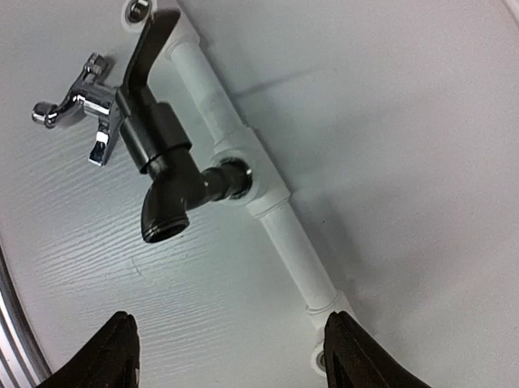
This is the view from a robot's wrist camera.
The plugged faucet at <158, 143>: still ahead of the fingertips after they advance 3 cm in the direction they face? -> yep
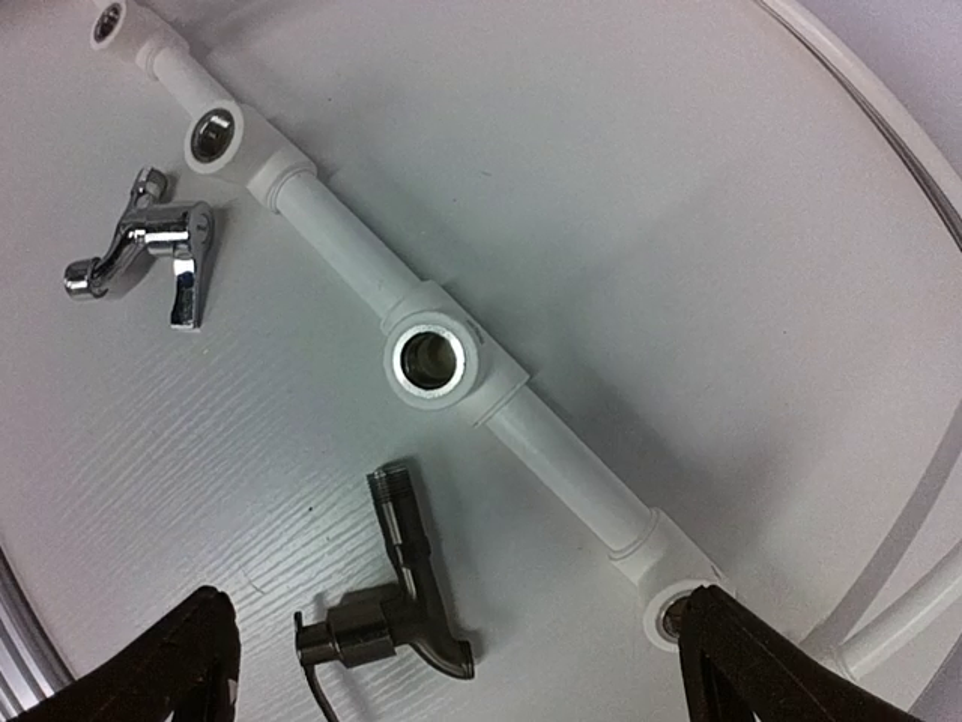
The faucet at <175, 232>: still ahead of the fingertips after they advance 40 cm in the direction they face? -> nope
